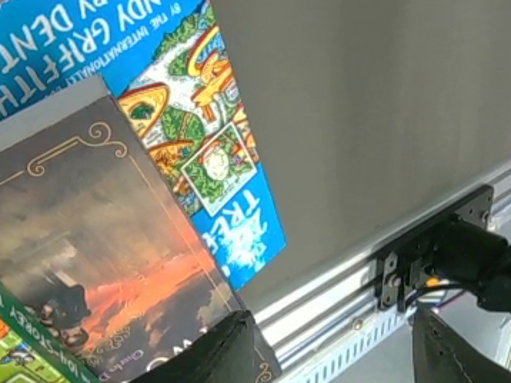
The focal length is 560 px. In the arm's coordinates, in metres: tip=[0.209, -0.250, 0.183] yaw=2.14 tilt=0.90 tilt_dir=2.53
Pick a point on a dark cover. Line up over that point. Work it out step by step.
Dark cover: at (72, 215)
Spot straight below the gripper: (106, 194)
Offset right in the picture ~ -0.012 m
Offset up in the picture ~ -0.006 m
Picture right, in the arm's axes = (cos(yaw), sin(yaw)) = (cos(2.14), sin(2.14)) = (-0.539, 0.842)
Picture up, in the arm's axes = (-sin(yaw), cos(yaw)) = (-0.842, -0.539)
Move = offset right * picture right + offset up * picture up = -0.012 * (-0.539, 0.842) + (-0.006) * (-0.842, -0.539) = (0.012, -0.007) m
Target = tip + move = (0.209, -0.250) + (0.012, -0.007) = (0.221, -0.257) m
Distance to move = sqrt(0.012**2 + (-0.007)**2) = 0.014 m
Lined up before moving (within 0.02 m)? 0.014 < 0.02, so yes
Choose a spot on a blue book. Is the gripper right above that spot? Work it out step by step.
Blue book: at (116, 7)
Spot straight below the gripper: (106, 194)
Offset right in the picture ~ 0.036 m
Offset up in the picture ~ 0.060 m
Picture right, in the arm's axes = (cos(yaw), sin(yaw)) = (cos(2.14), sin(2.14)) = (-0.539, 0.842)
Picture up, in the arm's axes = (-sin(yaw), cos(yaw)) = (-0.842, -0.539)
Move = offset right * picture right + offset up * picture up = 0.036 * (-0.539, 0.842) + 0.060 * (-0.842, -0.539) = (-0.070, -0.002) m
Target = tip + move = (0.209, -0.250) + (-0.070, -0.002) = (0.139, -0.252) m
Distance to move = sqrt((-0.070)**2 + (-0.002)**2) = 0.070 m
Lined up (within 0.02 m)? 0.070 >= 0.02, so no
